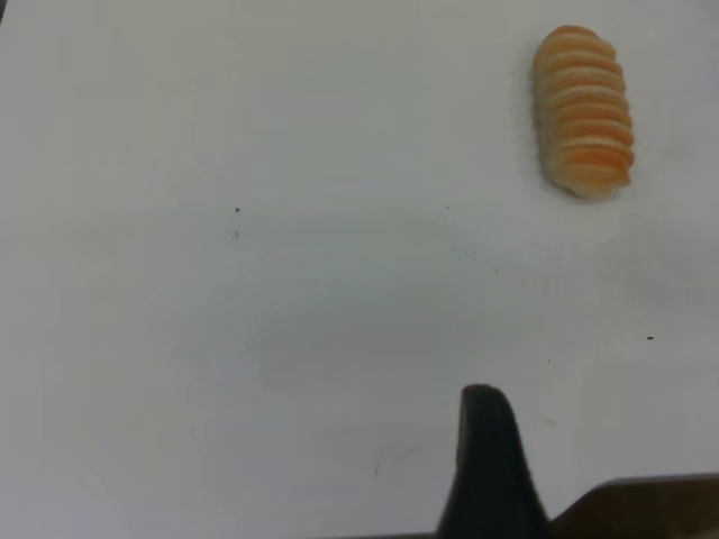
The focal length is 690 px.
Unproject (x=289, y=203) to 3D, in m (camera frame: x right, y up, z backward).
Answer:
(-0.058, 0.055, -0.508)

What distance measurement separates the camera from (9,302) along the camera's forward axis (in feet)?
1.536

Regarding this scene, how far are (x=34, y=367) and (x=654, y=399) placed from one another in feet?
1.292

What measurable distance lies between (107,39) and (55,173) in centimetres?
13.0

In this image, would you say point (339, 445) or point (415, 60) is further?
point (415, 60)

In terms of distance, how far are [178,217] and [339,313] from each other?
0.462ft

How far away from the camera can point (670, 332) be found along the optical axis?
45.4 centimetres

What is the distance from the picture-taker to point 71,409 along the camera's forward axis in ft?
1.432

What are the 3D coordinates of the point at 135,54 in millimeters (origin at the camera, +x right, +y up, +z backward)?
(-186, 180, -557)

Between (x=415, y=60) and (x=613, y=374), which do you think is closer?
(x=613, y=374)

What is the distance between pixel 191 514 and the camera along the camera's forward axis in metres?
0.401

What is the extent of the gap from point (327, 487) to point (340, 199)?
0.210 metres

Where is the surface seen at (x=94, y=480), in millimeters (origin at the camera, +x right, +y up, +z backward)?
(-162, -121, -414)

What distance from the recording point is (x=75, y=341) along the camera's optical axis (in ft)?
1.501

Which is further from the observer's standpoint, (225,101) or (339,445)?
(225,101)

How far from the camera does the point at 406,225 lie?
0.500 metres

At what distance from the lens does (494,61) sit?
0.564 metres

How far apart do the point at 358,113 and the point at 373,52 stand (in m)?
0.061

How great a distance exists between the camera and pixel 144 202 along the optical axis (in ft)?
1.650

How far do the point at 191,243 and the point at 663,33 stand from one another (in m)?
0.425

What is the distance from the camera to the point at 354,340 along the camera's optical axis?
45.6 centimetres
